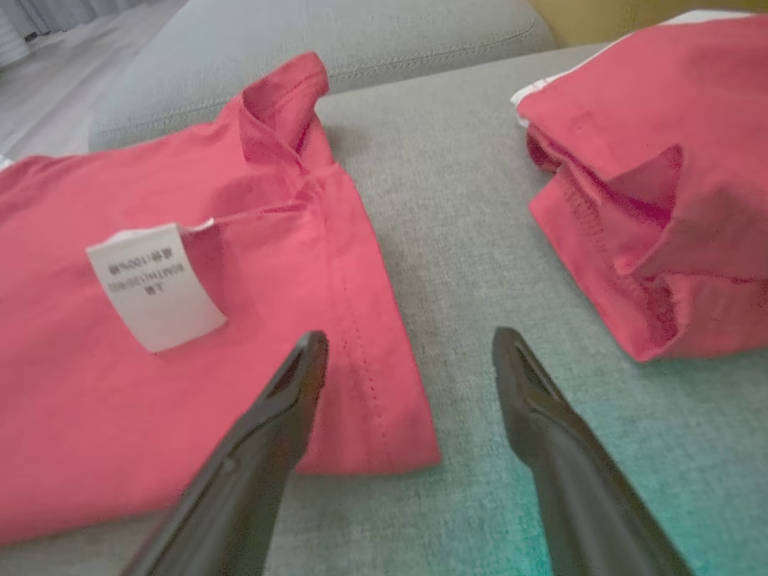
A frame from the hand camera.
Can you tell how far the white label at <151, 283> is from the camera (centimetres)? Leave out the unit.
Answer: 11.3
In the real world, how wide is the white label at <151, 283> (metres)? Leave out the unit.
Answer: 0.024
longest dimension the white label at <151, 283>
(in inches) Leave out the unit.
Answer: 1.5
